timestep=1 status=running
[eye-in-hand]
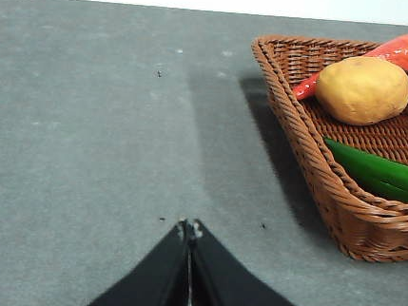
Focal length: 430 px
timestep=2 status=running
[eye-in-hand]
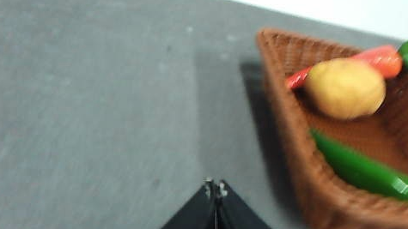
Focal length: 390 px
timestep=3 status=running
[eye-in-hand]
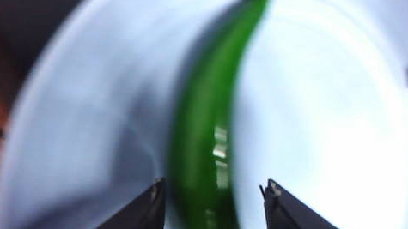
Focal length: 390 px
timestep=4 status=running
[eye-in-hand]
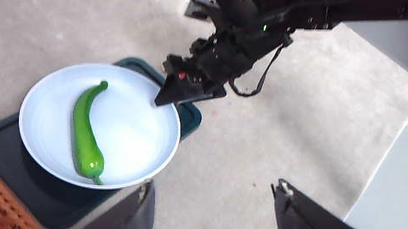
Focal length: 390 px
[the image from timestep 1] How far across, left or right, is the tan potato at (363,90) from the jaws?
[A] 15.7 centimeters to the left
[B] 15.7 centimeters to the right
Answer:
B
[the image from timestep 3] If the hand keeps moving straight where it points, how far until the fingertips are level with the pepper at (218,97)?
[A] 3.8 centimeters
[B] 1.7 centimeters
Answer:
B
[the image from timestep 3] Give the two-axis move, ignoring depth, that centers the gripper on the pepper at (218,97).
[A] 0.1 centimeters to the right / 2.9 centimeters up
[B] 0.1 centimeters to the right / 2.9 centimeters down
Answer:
A
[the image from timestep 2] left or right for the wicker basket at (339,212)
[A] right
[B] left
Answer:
A
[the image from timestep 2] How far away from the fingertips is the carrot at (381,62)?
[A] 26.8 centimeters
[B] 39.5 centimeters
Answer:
B
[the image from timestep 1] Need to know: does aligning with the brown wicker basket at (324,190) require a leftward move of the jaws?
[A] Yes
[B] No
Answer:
B
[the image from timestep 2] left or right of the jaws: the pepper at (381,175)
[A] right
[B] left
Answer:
A
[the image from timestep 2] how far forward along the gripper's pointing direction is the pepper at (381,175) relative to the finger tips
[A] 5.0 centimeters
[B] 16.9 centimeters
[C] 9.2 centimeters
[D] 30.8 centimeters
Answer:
B
